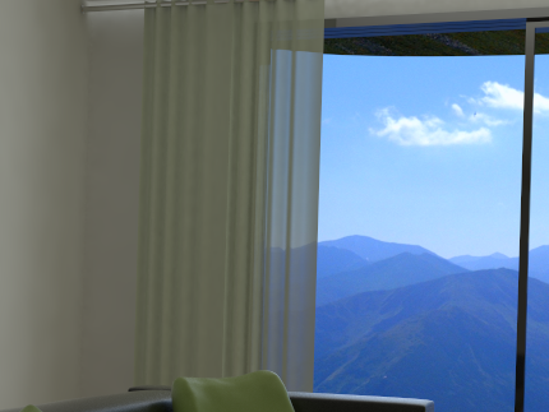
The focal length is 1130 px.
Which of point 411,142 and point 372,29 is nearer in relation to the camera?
point 372,29

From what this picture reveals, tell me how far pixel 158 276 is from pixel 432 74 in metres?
6.66

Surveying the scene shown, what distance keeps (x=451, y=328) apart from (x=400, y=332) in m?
0.53

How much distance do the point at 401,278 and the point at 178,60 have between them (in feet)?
20.4

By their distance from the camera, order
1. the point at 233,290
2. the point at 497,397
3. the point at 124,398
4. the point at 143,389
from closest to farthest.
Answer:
the point at 124,398 → the point at 143,389 → the point at 233,290 → the point at 497,397

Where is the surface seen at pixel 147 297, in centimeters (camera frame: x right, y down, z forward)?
(-69, 50, 614)

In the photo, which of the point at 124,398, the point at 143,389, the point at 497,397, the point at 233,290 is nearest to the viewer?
the point at 124,398

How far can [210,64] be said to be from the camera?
20.3ft

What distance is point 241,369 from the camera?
5986 mm

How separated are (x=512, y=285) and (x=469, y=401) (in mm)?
1286

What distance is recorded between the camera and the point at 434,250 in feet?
39.3

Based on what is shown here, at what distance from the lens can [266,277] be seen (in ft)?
19.7

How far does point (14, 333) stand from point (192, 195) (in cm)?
123

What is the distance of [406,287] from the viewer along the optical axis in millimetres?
11967

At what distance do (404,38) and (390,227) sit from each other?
199cm

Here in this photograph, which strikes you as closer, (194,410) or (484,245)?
(194,410)

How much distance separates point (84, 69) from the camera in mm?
6460

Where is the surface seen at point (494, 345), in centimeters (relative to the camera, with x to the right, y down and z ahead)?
(228, 145, 1180)

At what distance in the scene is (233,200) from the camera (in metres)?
6.12

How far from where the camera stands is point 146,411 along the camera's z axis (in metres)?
3.29

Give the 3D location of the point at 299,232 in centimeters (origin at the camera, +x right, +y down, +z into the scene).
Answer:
(13, 14, 596)

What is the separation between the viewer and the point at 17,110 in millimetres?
5672

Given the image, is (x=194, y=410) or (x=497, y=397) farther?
(x=497, y=397)
